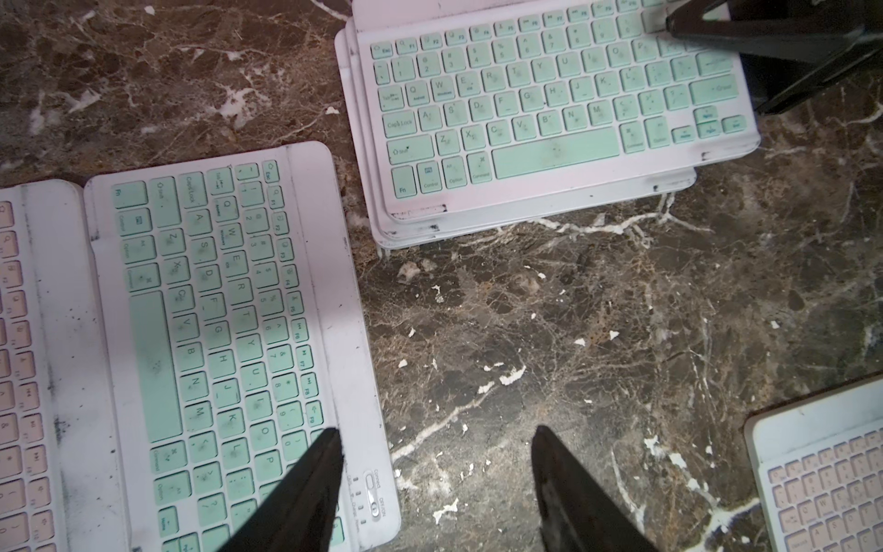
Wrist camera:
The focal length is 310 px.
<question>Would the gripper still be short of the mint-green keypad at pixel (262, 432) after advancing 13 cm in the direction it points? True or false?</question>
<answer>false</answer>
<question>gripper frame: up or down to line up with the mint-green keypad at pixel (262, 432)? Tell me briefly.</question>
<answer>Shift down.</answer>
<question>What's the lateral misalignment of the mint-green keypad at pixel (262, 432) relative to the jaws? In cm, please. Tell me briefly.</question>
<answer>Best guess: 10.6 cm left.</answer>
